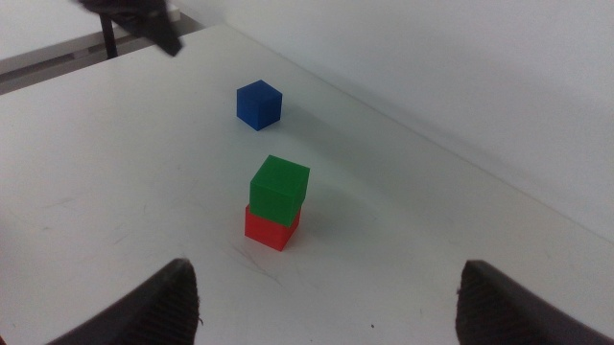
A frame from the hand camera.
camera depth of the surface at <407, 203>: 60.6 cm
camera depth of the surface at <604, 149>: 55.3 cm
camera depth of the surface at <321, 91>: 79.0 cm
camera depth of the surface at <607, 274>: 55.6 cm
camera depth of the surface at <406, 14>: 64.6 cm
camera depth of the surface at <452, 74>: 64.1 cm
